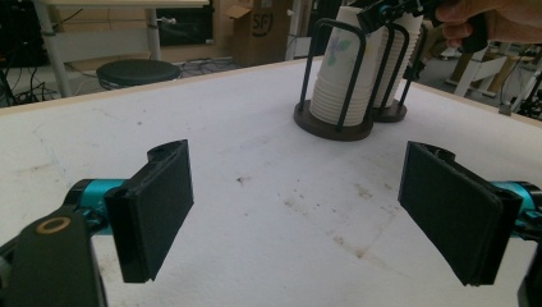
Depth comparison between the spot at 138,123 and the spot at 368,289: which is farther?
The spot at 138,123
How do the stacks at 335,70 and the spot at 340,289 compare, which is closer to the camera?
The spot at 340,289
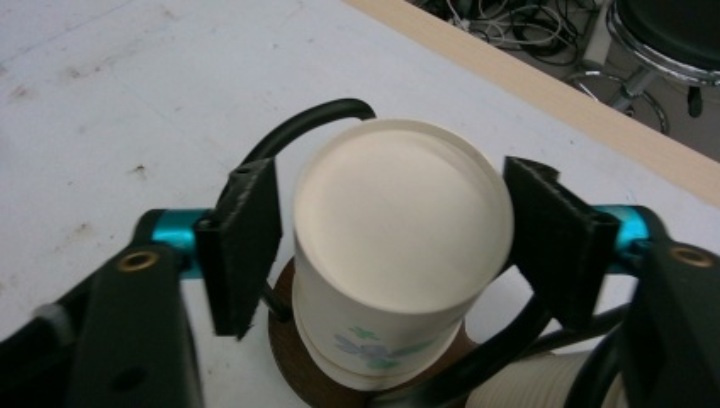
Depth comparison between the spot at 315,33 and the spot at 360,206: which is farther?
The spot at 315,33
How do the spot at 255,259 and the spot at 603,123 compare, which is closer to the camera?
The spot at 255,259
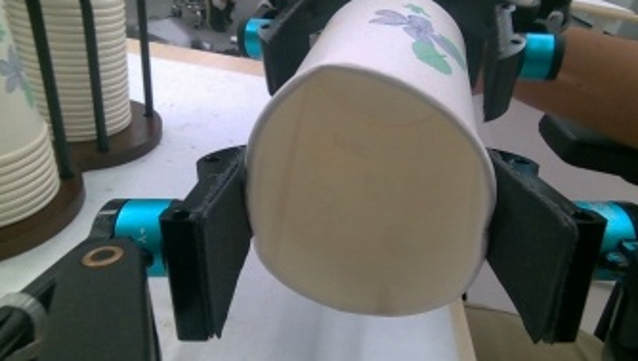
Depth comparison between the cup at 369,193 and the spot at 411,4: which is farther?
The spot at 411,4
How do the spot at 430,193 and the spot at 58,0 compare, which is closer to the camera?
The spot at 430,193
